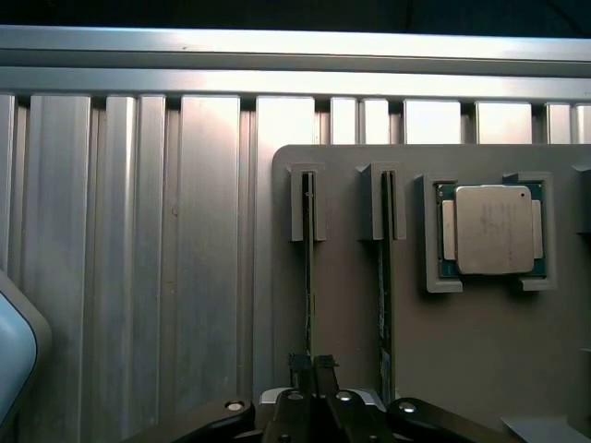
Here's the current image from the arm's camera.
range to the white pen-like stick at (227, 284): not in frame
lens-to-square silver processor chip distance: 17.2 cm
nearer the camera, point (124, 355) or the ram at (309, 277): the ram at (309, 277)
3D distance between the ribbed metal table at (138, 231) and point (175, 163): 4.0 cm
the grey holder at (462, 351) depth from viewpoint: 18.3 cm
